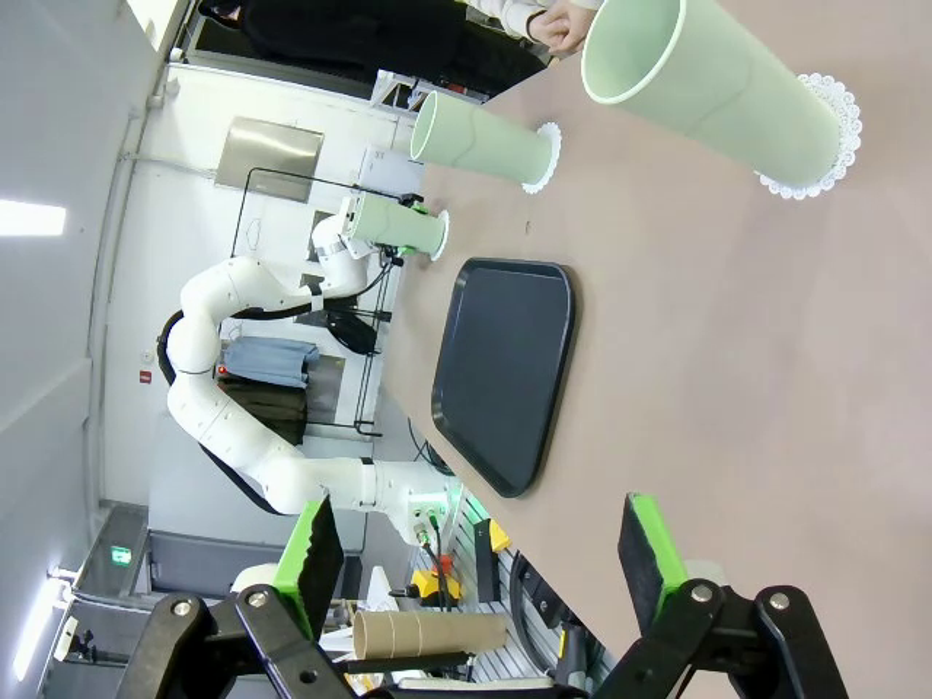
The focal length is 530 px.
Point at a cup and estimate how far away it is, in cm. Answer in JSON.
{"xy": [674, 61], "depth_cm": 19.8}
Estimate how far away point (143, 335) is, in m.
3.780
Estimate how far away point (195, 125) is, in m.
3.591
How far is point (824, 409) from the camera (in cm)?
26.0
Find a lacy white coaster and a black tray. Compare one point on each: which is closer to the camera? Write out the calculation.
Lacy white coaster: pixel (830, 91), depth ≈ 25.9 cm
Black tray: pixel (513, 312), depth ≈ 64.2 cm
Comparison: 25.9 < 64.2
Closer: lacy white coaster
